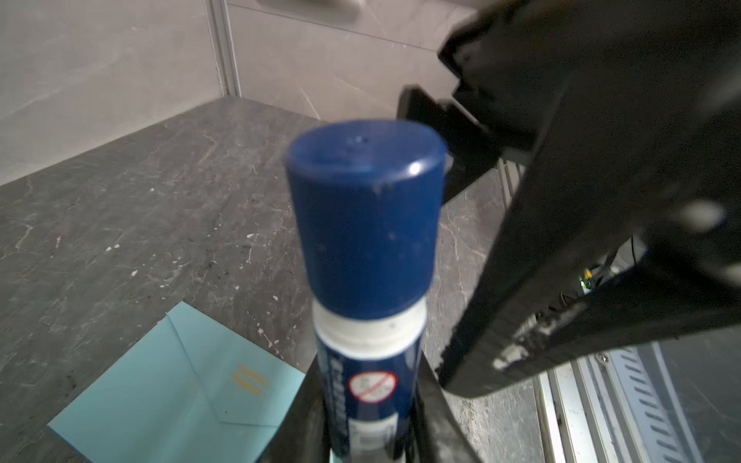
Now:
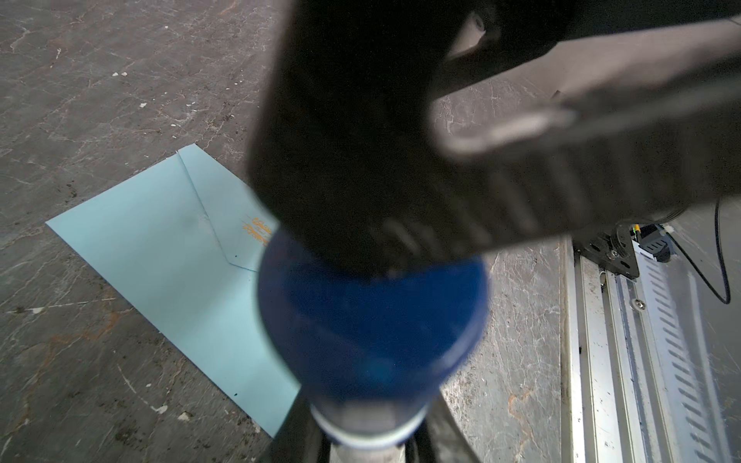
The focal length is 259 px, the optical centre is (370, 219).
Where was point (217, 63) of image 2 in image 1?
[198, 213]
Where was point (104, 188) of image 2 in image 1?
[101, 371]
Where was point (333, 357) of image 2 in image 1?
moved
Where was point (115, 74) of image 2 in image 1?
[108, 249]
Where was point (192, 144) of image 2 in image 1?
[180, 301]
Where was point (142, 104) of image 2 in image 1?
[134, 272]
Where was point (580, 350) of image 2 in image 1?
[558, 421]
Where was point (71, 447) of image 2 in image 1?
out of view
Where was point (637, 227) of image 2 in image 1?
[588, 273]
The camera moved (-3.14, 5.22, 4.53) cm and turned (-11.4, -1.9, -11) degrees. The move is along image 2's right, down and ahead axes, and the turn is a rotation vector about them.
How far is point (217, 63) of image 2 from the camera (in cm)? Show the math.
Same point in image 1: (198, 213)
Lens distortion: small, but non-square pixels can throw off triangulation
Depth by eye ≈ 31.5 cm
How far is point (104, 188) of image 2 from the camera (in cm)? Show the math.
Same point in image 1: (101, 371)
Lens distortion: small, but non-square pixels can throw off triangulation
Depth by eye ≈ 20.0 cm
